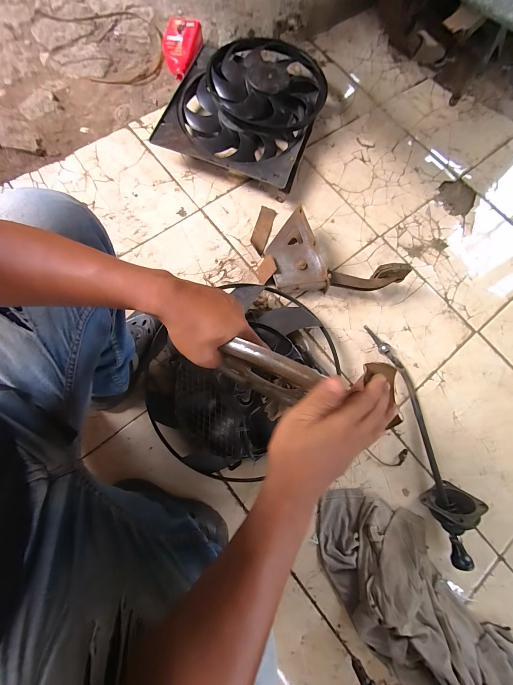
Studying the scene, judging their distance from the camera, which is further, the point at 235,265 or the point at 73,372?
the point at 235,265

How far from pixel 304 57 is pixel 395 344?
0.941 metres

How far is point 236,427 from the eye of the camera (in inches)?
21.82

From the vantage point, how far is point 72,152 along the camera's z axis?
2.666 ft

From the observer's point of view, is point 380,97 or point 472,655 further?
point 380,97

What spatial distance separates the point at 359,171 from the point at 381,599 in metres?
1.153

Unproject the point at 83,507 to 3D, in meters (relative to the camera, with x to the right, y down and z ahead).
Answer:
(-0.222, 0.211, 0.343)

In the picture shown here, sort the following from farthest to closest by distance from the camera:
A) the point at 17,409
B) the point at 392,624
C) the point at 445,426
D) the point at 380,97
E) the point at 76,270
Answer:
the point at 380,97 → the point at 445,426 → the point at 392,624 → the point at 17,409 → the point at 76,270

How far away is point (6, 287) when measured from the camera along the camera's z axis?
250 mm

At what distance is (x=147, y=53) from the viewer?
3.034 feet

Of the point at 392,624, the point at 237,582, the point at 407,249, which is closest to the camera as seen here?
the point at 237,582

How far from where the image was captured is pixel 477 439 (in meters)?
0.694

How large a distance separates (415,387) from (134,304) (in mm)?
735

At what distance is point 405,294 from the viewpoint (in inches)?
31.20

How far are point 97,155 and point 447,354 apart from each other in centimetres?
117.4

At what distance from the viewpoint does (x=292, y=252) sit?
28.80 inches

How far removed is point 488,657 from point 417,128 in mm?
1450

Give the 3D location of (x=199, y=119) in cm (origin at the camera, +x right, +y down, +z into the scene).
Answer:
(-18.1, -70.0, 85.0)

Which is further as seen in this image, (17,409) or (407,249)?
(407,249)

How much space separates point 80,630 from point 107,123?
115.4 cm

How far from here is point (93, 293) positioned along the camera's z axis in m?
0.258

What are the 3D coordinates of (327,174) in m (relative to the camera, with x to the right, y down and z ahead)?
(0.232, -0.548, 0.886)

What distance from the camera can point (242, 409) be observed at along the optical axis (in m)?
0.561
